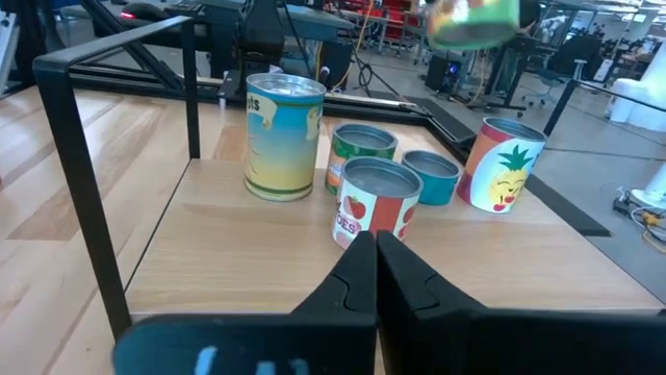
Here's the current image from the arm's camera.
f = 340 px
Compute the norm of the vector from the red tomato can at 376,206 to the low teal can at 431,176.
My estimate is 0.119 meters.
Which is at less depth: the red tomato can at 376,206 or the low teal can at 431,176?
Looks like the red tomato can.
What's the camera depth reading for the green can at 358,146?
0.300 meters or so.
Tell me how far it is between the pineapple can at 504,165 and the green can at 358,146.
Close to 0.145 meters.
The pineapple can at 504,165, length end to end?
It comes to about 0.100 meters.
